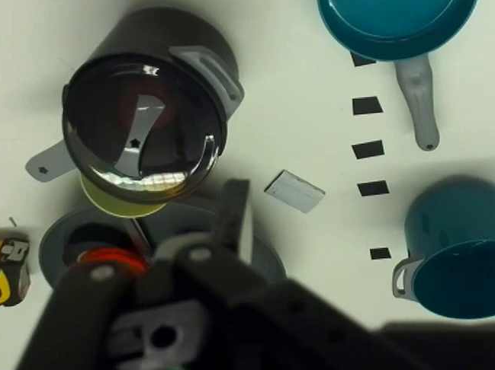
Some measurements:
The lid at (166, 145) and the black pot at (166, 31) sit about 3.2 inches from each other.
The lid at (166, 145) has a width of 4.5 inches.
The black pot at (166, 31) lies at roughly 15.4 inches from the camera.
